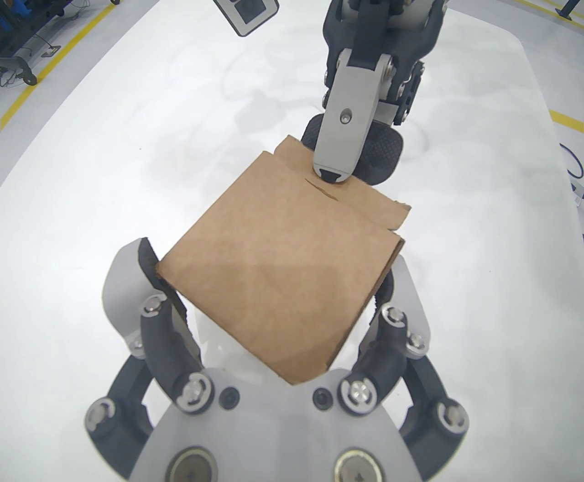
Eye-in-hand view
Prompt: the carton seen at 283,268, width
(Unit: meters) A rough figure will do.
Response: About 0.09 meters across.

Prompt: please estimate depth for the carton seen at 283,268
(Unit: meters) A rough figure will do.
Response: Maybe 0.10 meters.

